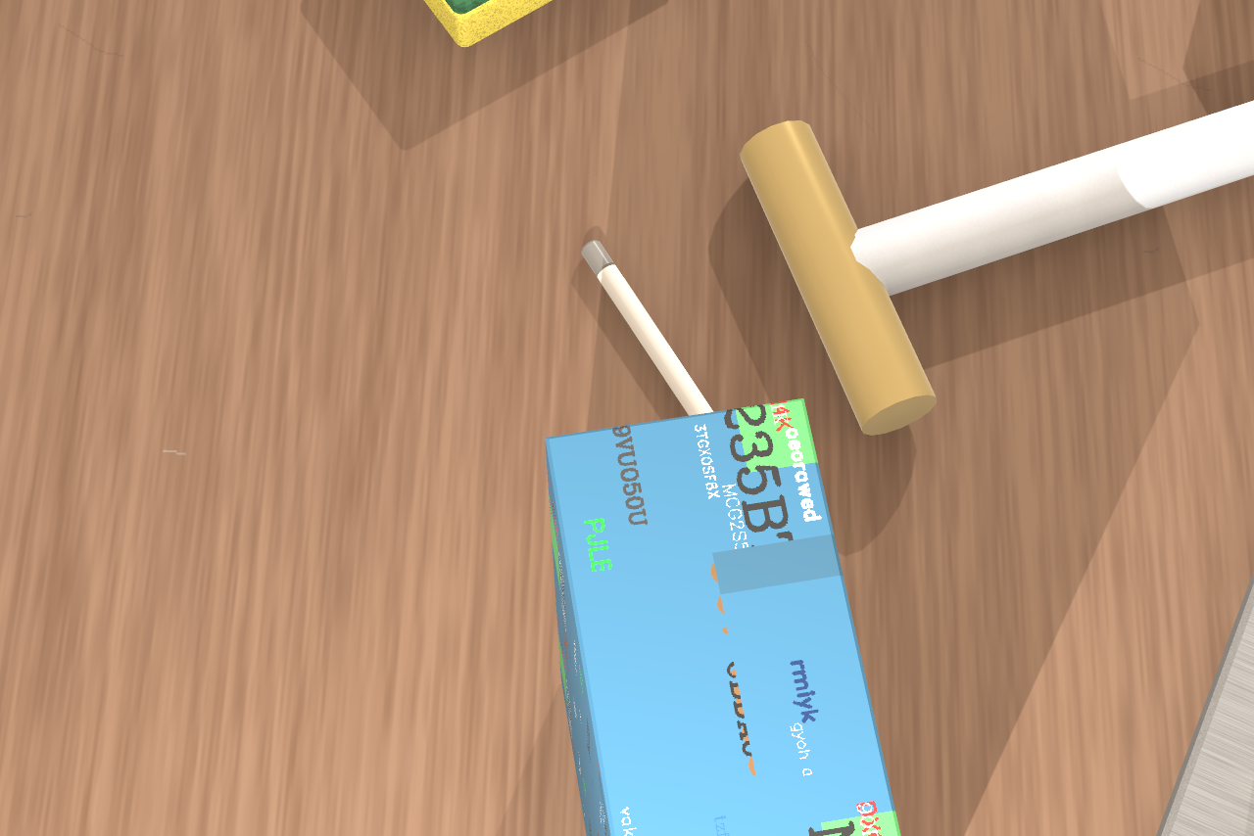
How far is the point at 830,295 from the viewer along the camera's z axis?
0.658 metres

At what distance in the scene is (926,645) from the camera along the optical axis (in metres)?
0.637

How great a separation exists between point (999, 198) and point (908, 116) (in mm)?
59

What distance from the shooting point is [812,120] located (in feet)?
2.337

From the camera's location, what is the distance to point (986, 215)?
669mm

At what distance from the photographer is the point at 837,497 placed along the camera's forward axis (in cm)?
65.7

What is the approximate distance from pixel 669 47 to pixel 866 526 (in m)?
0.196

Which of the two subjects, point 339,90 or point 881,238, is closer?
point 881,238

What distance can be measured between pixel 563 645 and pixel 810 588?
0.429 ft

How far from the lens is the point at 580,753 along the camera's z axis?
539 millimetres

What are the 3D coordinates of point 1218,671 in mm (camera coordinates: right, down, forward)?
(188, 81, 631)

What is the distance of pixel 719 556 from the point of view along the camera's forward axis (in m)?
0.430

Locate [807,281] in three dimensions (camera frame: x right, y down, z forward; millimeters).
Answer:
(61, -46, 665)

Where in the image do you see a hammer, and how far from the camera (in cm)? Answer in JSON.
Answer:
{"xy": [956, 237], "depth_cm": 66.7}

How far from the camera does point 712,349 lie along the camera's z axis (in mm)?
677

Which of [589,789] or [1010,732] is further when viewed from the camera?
[1010,732]

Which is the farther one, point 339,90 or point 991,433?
point 339,90

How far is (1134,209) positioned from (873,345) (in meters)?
0.112
